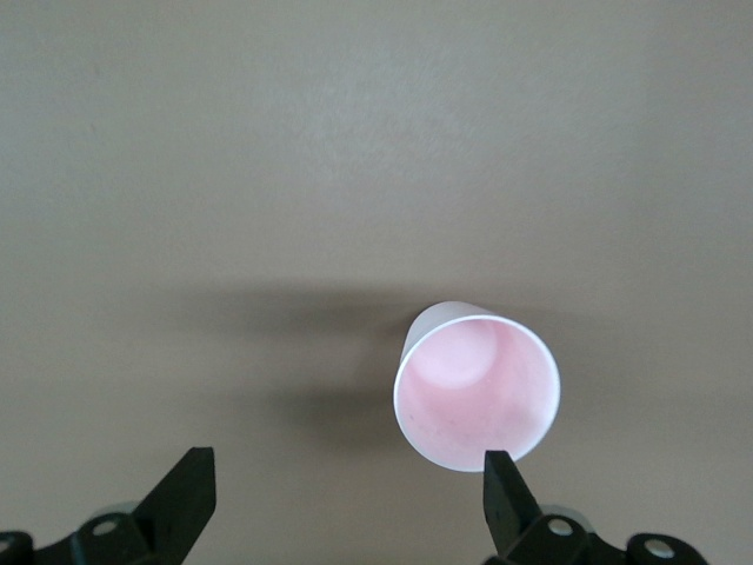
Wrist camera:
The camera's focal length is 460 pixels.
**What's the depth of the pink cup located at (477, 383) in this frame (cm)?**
28.8

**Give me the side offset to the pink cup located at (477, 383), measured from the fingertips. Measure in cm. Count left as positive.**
-7.1

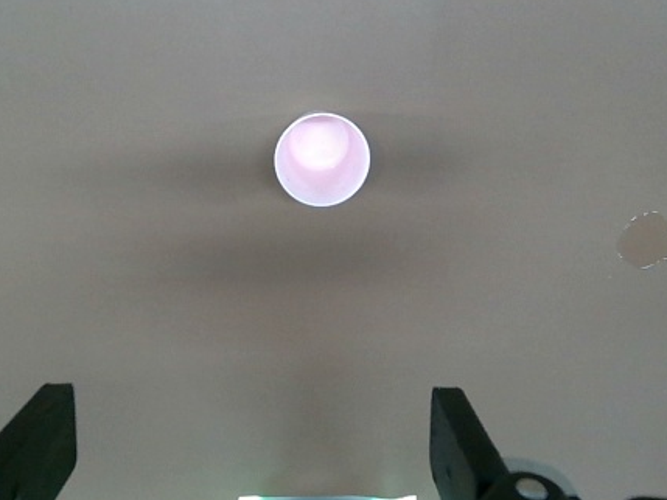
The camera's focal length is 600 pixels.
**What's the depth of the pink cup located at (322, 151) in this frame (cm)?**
56.0

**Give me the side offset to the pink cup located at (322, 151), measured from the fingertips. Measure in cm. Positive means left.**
-3.6

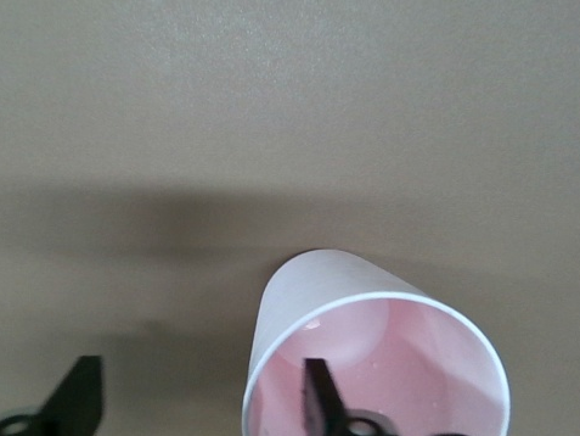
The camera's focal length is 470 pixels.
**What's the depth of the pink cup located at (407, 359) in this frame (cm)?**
19.1

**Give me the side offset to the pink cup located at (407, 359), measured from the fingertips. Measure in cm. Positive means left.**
-8.2

